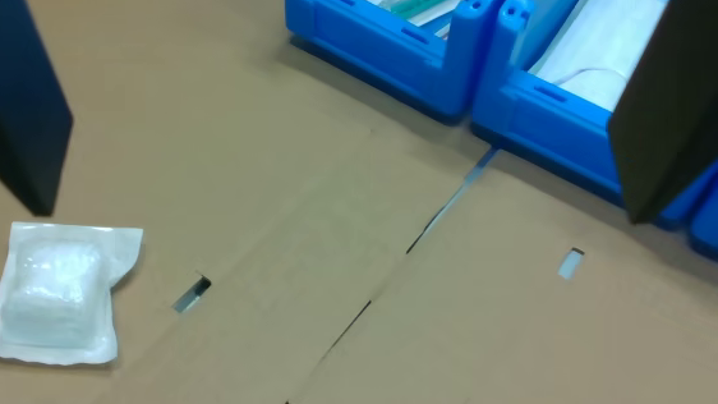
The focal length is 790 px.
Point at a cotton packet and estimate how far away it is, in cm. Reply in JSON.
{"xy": [51, 312], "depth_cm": 39.2}
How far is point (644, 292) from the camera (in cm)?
47.8
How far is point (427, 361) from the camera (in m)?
0.429
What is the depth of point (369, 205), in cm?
50.1
